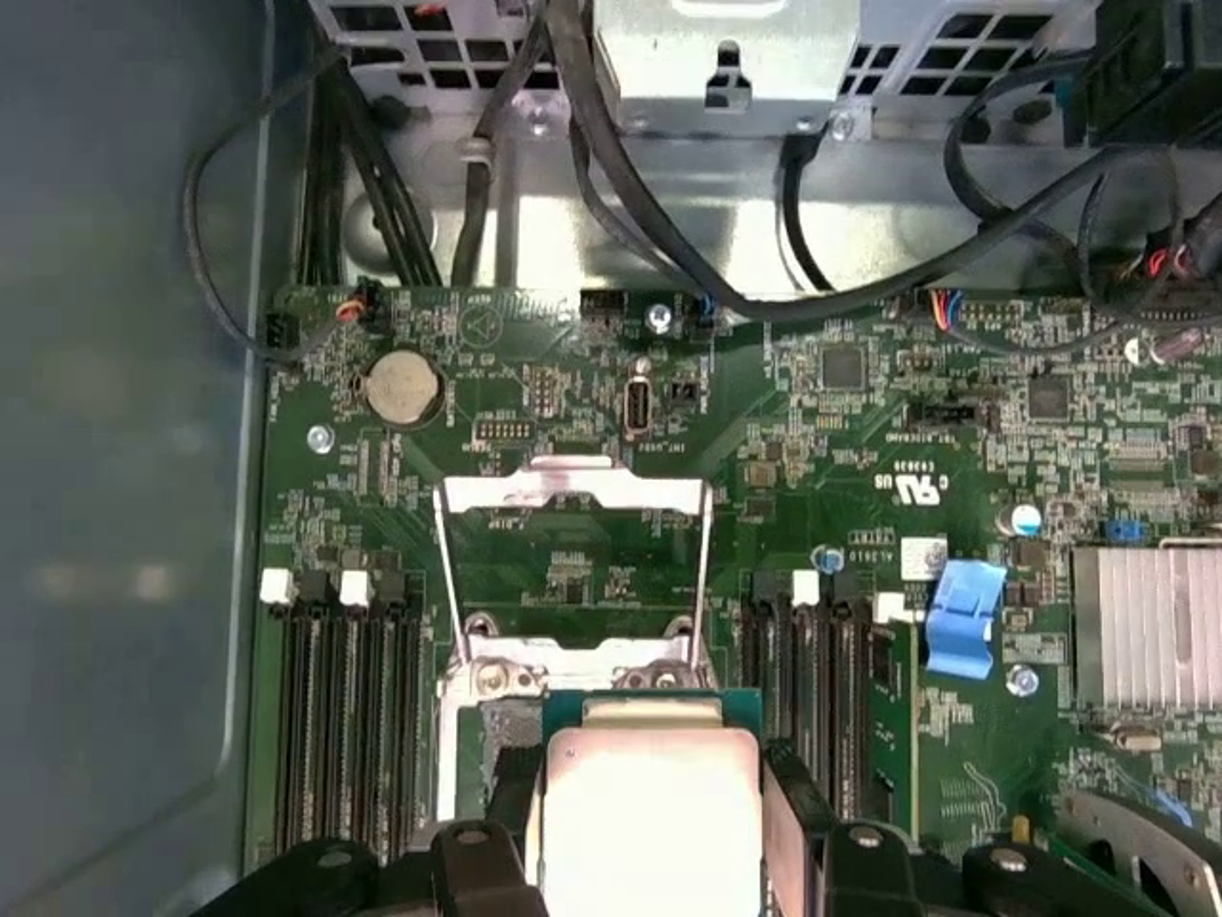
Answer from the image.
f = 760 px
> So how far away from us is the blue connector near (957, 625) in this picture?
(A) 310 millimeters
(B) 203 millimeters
B
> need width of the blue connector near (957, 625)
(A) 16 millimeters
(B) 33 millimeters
A
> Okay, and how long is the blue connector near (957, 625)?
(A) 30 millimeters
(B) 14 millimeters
A
